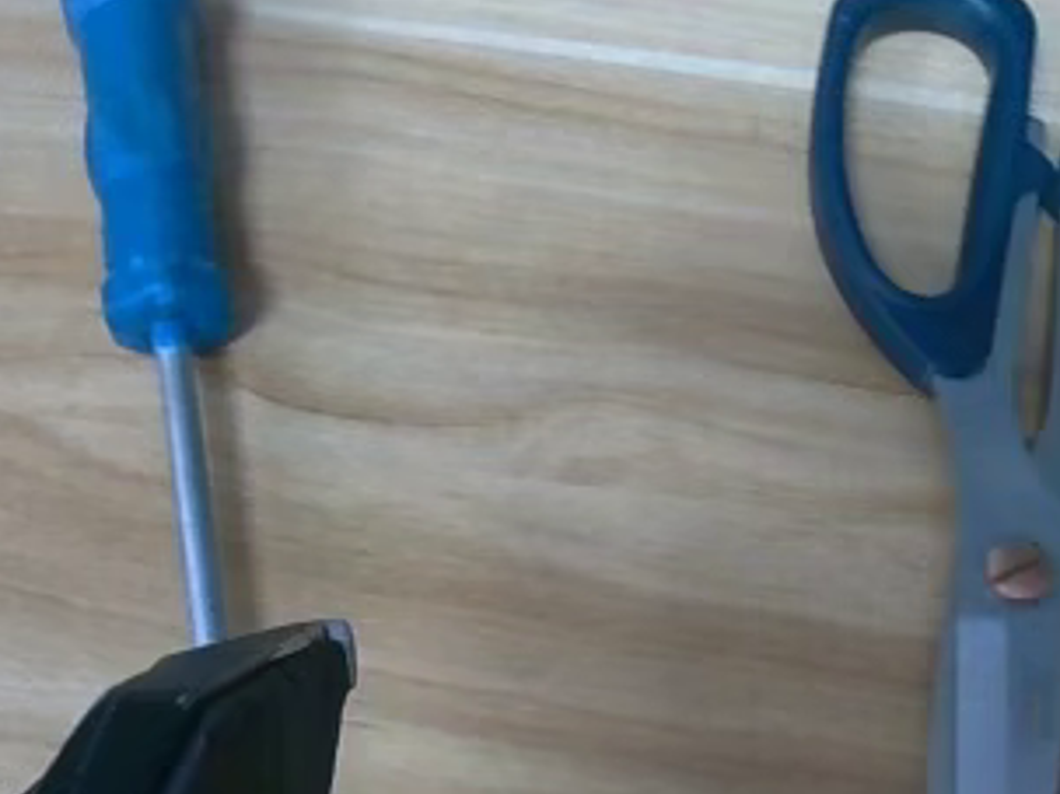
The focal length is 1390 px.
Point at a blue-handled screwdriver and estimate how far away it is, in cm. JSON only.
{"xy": [141, 127], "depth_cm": 19.9}
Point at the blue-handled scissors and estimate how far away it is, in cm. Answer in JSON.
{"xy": [1012, 648], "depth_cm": 19.1}
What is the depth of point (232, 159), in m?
0.22
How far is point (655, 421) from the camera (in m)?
0.20
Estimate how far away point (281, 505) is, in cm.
19.6
